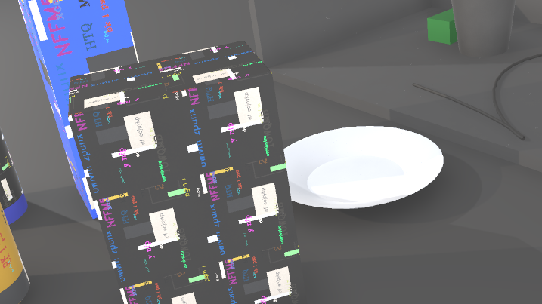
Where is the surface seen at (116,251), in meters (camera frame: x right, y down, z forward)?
(-0.083, 0.054, 0.369)

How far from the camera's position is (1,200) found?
580 mm

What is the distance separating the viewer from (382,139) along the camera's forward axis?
604 mm

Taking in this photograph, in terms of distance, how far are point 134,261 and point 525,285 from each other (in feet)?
0.779

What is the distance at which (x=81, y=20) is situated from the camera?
20.36 inches

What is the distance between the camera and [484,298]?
0.415 meters

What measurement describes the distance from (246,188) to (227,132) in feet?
0.117

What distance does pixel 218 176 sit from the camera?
366 mm

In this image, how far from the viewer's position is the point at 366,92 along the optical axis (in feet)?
2.333

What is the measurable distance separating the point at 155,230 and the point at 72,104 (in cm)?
7.9

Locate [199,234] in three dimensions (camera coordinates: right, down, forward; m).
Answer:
(-0.040, 0.045, 0.377)

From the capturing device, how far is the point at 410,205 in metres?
0.523

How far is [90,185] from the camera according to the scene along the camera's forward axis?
0.350 m

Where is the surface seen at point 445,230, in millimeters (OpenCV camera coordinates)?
(125, 56, 486)

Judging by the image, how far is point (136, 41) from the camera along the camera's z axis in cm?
107.4
